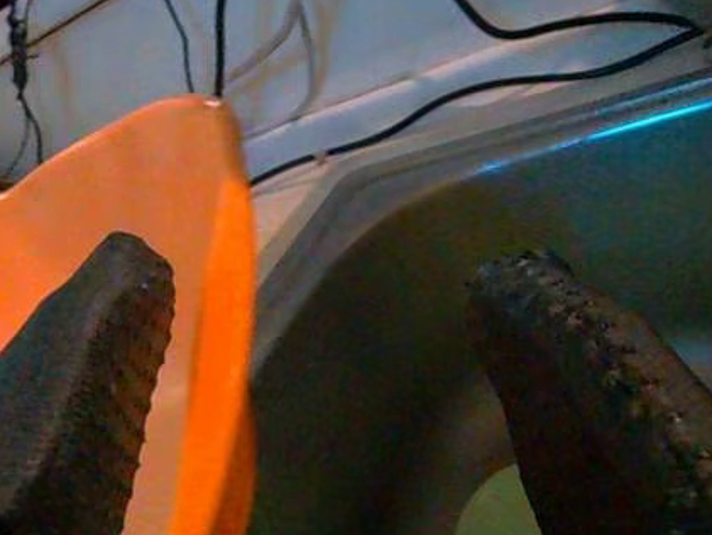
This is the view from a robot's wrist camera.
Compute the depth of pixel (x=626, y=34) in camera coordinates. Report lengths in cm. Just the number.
43.3
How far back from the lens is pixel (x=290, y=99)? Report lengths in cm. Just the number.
55.5
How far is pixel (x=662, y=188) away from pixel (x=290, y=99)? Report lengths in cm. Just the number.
29.3
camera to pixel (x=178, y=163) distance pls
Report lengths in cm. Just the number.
18.0
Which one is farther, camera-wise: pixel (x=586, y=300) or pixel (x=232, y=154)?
pixel (x=232, y=154)
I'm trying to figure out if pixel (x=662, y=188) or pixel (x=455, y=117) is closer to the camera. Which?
pixel (x=662, y=188)
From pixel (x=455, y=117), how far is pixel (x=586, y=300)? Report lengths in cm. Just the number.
43.6
